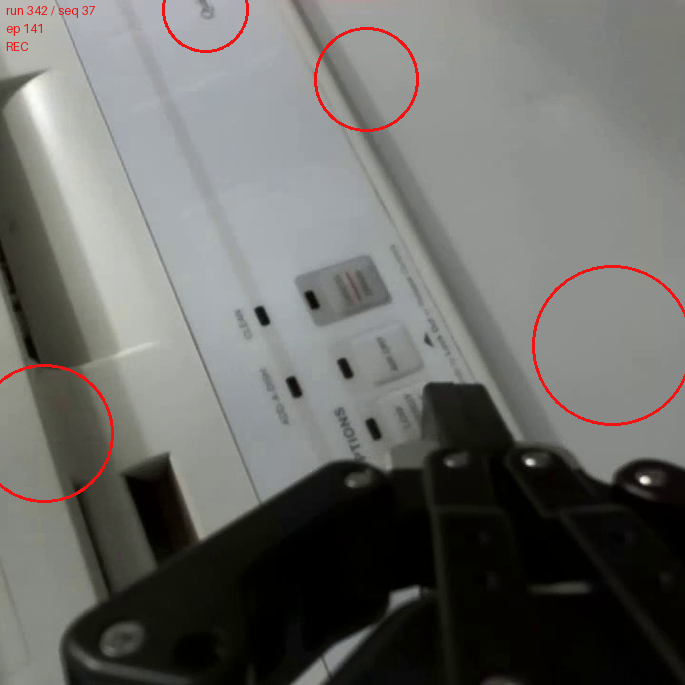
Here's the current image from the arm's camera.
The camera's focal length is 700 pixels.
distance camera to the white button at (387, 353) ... 194 millimetres
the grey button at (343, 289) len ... 24 millimetres
